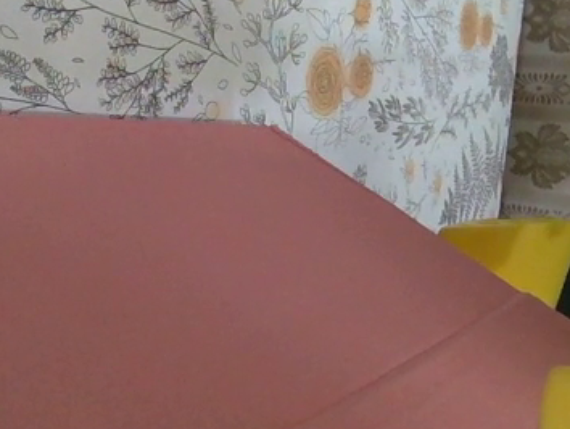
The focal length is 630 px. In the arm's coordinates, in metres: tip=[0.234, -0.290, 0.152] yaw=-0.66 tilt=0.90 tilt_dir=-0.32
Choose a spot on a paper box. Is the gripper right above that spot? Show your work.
Paper box: pixel (176, 345)
Where the gripper would land: (144, 369)
Error right in the picture ≈ 0.013 m
Error up in the picture ≈ -0.002 m
Picture right, in the arm's axes = (cos(yaw), sin(yaw)) = (cos(-0.66), sin(-0.66)) = (0.790, -0.613)
Picture up, in the arm's axes = (-sin(yaw), cos(yaw)) = (0.613, 0.790)
Move = error right · picture right + error up · picture up = 0.013 · (0.790, -0.613) + (-0.002) · (0.613, 0.790) = (0.009, -0.010) m
Goal = tip + move = (0.234, -0.290) + (0.009, -0.010) = (0.243, -0.300) m
Length of the move = √(0.009² + (-0.010)²) = 0.013 m
Lined up (within 0.02 m)? 0.013 < 0.02, so yes
